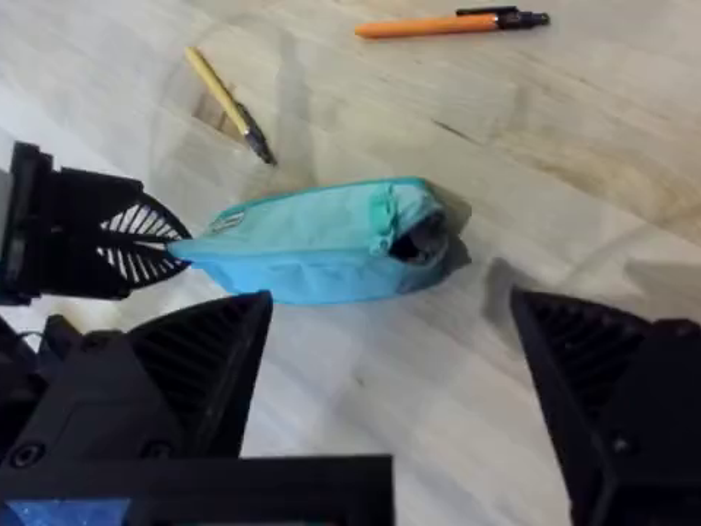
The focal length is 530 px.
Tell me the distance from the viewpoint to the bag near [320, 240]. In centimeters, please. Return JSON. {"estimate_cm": 34.7}
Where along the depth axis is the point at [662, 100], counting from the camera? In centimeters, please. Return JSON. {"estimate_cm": 31.1}
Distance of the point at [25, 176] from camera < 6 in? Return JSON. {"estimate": false}
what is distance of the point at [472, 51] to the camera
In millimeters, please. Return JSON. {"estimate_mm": 372}
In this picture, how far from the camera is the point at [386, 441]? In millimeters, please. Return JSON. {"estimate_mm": 430}
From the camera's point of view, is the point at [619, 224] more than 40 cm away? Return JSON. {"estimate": false}
